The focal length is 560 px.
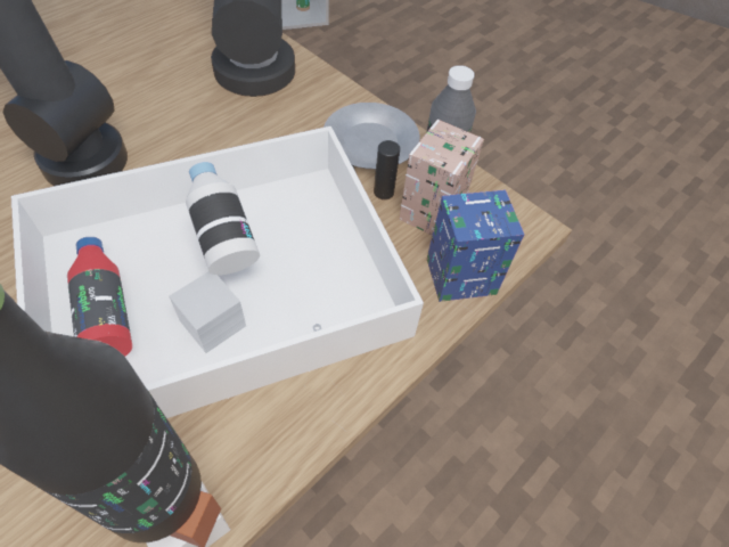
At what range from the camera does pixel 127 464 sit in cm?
30.8

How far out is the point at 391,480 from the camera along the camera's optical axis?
137.5 centimetres

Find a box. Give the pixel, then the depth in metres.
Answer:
(437, 172), 0.667 metres

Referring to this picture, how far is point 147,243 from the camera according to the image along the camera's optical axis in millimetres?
721

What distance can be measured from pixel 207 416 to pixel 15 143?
1.741 feet

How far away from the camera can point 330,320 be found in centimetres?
67.0

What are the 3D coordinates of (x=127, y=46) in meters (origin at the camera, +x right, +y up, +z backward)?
(-0.409, 0.391, -0.961)

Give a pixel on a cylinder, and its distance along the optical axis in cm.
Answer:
(386, 169), 73.9 cm

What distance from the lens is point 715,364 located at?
5.276ft

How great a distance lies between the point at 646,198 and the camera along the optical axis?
1.971 metres

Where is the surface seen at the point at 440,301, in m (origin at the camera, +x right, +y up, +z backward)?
(0.094, -0.035, -0.696)

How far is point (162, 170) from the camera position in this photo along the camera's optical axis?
706 millimetres

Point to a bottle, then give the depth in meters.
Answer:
(220, 222), 0.604 meters

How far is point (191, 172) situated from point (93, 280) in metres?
0.162

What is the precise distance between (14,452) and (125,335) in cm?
34.9

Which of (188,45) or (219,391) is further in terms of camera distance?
(188,45)

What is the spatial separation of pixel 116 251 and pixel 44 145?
163mm

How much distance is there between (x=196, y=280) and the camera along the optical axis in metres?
0.626

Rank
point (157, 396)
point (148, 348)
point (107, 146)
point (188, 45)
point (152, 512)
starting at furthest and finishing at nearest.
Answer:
1. point (188, 45)
2. point (107, 146)
3. point (148, 348)
4. point (157, 396)
5. point (152, 512)

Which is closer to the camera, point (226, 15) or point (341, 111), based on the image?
point (226, 15)
